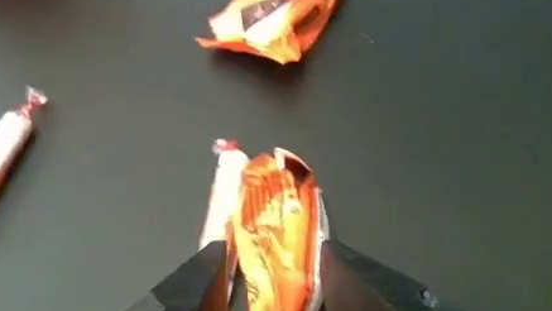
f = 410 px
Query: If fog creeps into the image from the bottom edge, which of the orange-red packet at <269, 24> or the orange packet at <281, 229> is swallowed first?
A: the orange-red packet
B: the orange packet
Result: B
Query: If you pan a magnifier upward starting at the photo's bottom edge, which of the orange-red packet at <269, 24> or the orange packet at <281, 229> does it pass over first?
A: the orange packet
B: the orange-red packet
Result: A
